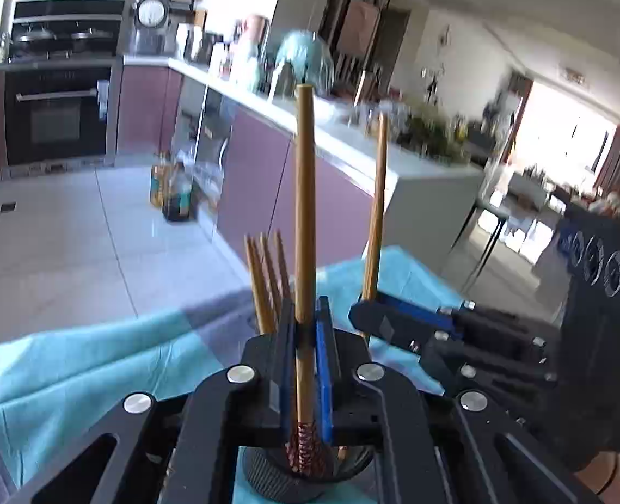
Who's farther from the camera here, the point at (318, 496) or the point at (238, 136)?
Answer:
the point at (238, 136)
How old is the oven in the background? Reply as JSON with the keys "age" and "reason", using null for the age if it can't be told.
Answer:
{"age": null, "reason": "The photo does not show how old the oven is."}
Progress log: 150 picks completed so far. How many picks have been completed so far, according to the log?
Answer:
The log says 150 picks have been completed so far.
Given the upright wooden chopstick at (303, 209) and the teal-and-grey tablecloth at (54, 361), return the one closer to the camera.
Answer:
That would be the upright wooden chopstick.
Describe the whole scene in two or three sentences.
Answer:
A black gripper is in front of a dark holder of wooden sticks that look like chopsticks, on a surface covered with a teal and grey cloth. Behind it is a kitchen with purple cabinets, a pale countertop crowded with items and a black oven. Bright light comes in from the far right.
